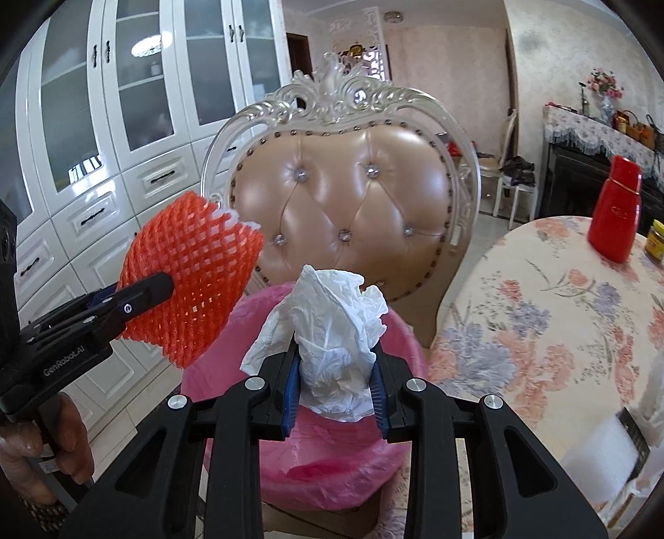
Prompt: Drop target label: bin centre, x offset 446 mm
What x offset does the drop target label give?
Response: The label gives an x offset of 446 mm.

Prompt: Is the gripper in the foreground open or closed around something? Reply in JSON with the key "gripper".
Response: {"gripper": "closed around something"}

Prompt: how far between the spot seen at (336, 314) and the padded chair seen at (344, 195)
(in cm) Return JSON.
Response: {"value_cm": 35.4}

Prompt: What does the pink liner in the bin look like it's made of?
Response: It looks like thin plastic.

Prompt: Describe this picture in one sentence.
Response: A gripper holds a crumpled white item over a pink-lined bin, with a second gripper holding red netting on the left, a tufted chair behind and a table with a floral cover on the right.

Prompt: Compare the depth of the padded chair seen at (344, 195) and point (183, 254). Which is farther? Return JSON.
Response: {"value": "padded chair seen at (344, 195)"}

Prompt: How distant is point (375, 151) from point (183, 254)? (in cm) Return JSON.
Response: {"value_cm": 37.6}

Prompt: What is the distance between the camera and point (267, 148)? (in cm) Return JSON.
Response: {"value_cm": 42.0}

